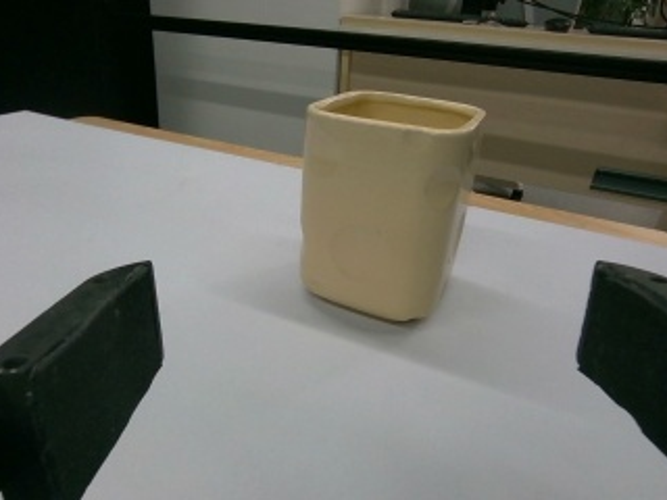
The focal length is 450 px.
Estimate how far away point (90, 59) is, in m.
1.418
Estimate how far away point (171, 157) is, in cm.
48.9
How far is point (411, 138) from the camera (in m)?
0.199
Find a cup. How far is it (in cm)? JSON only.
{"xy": [388, 140], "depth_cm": 20.3}
